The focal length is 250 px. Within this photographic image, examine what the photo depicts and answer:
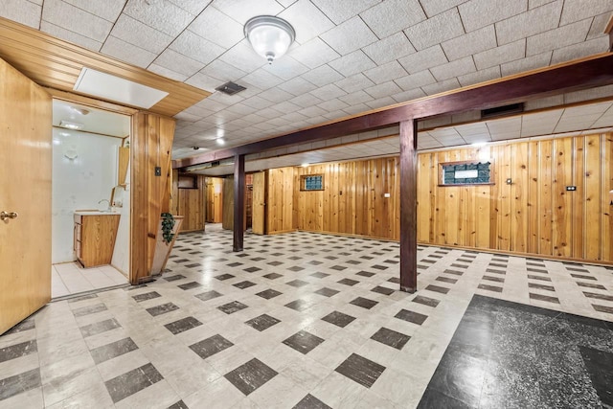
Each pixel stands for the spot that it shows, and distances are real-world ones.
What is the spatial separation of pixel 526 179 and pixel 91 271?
8.85 metres

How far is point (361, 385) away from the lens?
170cm

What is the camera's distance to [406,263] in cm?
354

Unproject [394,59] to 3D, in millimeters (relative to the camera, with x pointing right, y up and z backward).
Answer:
(858, 1416, -2490)

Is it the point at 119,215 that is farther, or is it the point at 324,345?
the point at 119,215

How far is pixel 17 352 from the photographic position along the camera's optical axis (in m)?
2.02

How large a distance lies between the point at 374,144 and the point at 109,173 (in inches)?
228

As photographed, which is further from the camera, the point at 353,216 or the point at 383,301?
the point at 353,216

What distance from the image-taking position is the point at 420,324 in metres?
2.57

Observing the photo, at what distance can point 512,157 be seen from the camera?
5.91m

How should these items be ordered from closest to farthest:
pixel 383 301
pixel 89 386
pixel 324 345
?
pixel 89 386, pixel 324 345, pixel 383 301

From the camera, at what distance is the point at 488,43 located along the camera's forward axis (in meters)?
2.22

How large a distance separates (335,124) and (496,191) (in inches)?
180

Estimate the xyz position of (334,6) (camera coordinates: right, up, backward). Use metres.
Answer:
(0.20, 1.40, -1.80)

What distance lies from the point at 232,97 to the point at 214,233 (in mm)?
6963

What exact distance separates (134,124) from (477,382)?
4832 mm

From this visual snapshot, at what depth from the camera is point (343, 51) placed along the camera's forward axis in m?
2.35

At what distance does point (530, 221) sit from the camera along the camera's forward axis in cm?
572

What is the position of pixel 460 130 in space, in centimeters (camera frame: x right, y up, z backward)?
(285, 137, -472)

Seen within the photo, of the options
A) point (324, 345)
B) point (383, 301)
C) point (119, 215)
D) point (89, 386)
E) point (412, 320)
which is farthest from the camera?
point (119, 215)

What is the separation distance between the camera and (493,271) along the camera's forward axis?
4.51m

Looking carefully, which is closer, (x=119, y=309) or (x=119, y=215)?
(x=119, y=309)

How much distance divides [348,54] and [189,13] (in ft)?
4.47
